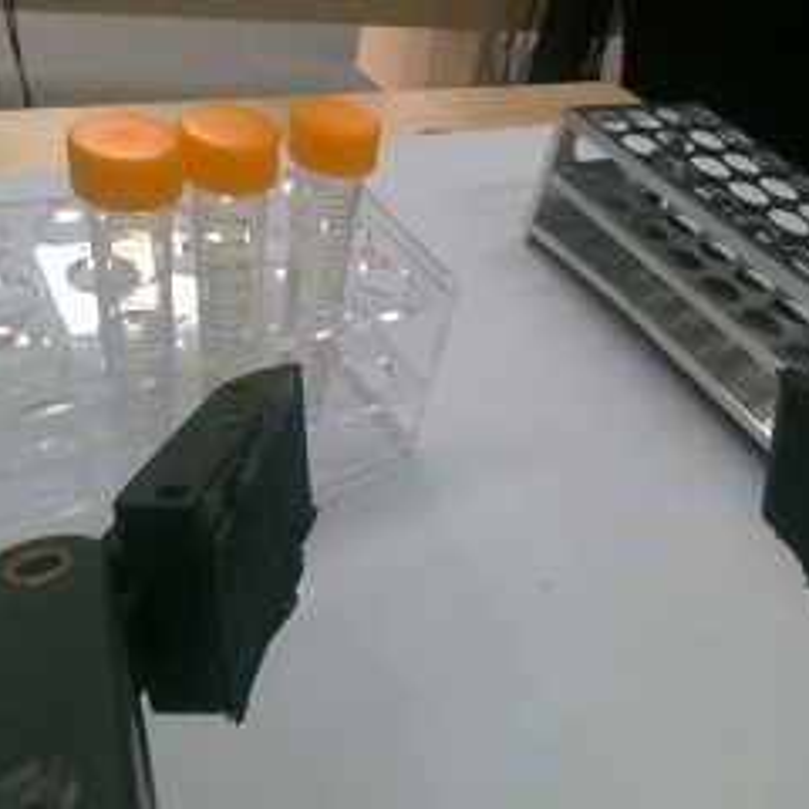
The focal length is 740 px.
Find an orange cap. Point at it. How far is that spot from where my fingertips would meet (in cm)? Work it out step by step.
Where the fingertips would meet: pixel (529, 418), depth ≈ 11.2 cm
Orange cap: pixel (126, 173), depth ≈ 13.8 cm
Ahead = object depth - fingertip depth = 13.8 - 11.2 = 2.6 cm
Right of the fingertips ≈ -7.4 cm
Down from the fingertips ≈ -4.6 cm
Total distance = √(ahead² + right² + down²) = √(2.6² + (-7.4)² + (-4.6)²) = 9.1 cm
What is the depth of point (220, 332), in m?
0.183
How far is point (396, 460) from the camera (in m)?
0.261
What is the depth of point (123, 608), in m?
0.064
